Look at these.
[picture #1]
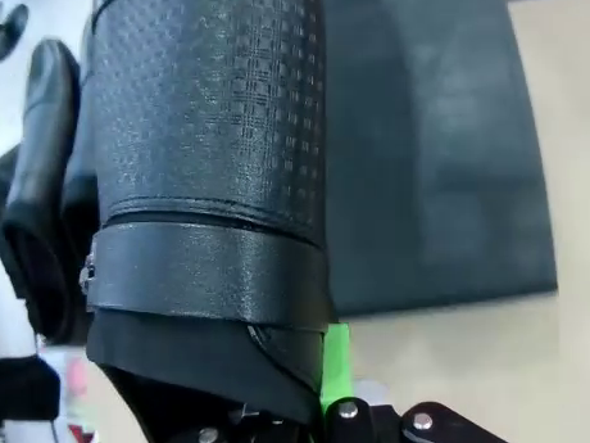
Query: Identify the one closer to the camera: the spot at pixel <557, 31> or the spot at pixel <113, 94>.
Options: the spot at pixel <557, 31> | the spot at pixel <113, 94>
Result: the spot at pixel <113, 94>
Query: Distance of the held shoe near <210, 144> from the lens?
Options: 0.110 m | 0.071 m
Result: 0.110 m
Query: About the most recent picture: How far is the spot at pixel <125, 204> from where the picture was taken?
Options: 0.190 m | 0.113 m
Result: 0.113 m
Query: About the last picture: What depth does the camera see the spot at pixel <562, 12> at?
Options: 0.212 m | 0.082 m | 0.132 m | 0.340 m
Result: 0.340 m
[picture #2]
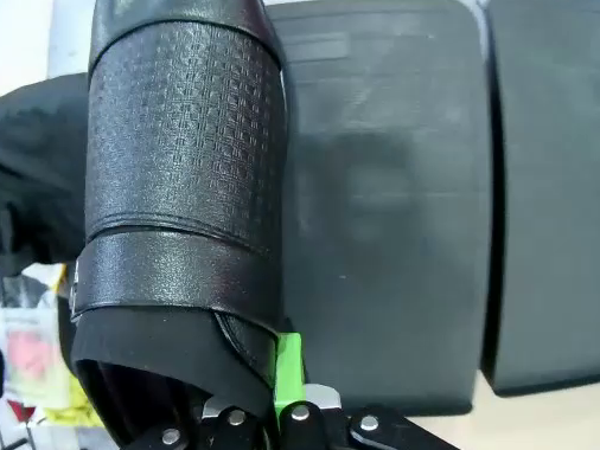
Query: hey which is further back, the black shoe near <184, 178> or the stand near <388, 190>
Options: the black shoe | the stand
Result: the stand
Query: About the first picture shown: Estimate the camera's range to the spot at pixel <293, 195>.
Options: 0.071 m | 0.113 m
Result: 0.113 m
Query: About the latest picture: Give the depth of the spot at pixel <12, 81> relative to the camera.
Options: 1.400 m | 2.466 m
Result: 1.400 m
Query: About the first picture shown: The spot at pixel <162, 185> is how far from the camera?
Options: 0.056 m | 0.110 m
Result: 0.110 m
